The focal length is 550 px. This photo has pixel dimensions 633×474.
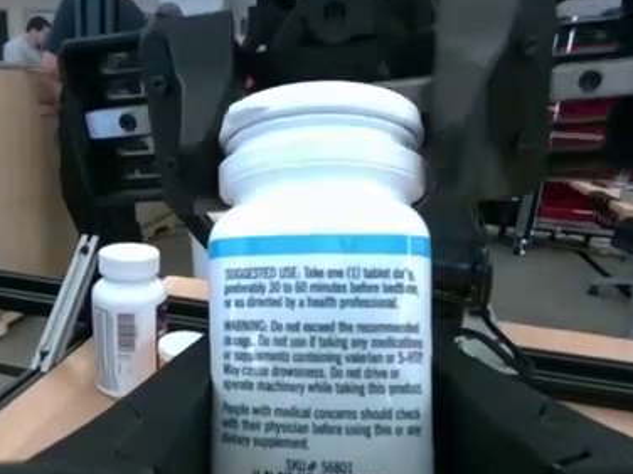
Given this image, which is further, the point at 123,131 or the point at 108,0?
the point at 108,0

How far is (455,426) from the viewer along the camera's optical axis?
3.22 inches

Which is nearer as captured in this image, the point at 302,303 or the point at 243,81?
the point at 302,303

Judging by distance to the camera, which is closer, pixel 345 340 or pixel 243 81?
pixel 345 340

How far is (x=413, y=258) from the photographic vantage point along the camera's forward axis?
0.084 metres

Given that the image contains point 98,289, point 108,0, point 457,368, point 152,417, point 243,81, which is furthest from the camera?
point 108,0

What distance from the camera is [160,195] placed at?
0.654 ft

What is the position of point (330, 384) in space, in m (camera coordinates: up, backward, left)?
(-0.021, -0.078, -0.002)

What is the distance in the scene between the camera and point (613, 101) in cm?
17.5

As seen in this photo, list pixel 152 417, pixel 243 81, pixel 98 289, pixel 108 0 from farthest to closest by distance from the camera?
pixel 108 0, pixel 98 289, pixel 243 81, pixel 152 417

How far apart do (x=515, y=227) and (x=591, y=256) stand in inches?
20.88

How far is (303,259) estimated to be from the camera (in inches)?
3.20

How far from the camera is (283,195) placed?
0.284 feet

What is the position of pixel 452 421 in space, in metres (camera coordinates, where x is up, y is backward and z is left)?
(-0.027, -0.082, -0.020)

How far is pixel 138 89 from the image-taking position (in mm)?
189

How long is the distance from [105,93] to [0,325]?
2.408 meters

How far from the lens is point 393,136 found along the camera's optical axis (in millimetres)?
96

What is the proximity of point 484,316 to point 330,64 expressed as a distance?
0.460 metres

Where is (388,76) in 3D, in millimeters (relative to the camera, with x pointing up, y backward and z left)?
(51, -179, -22)

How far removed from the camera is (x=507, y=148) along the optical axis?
15.3 centimetres

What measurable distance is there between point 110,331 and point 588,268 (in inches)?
154.44

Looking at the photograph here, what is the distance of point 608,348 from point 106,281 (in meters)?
0.550

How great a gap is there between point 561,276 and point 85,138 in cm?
380.4
